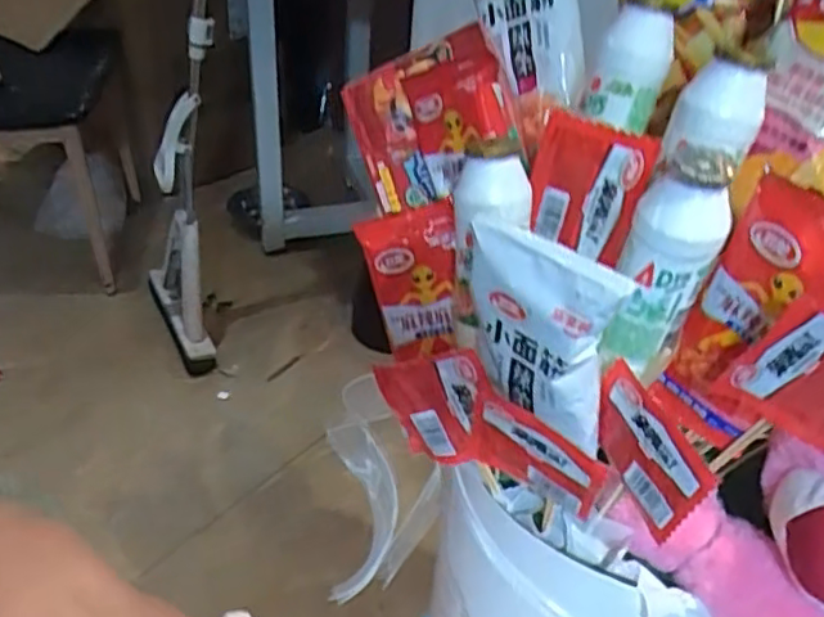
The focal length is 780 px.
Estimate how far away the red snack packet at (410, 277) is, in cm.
44.0
